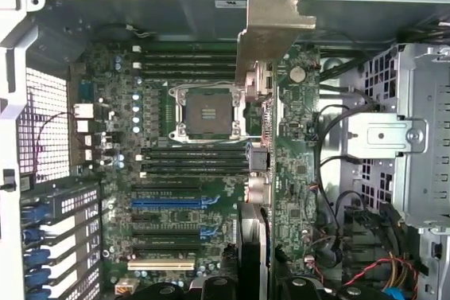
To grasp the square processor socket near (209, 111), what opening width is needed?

approximately 6.1 cm

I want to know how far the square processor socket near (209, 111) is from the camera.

approximately 40.4 cm

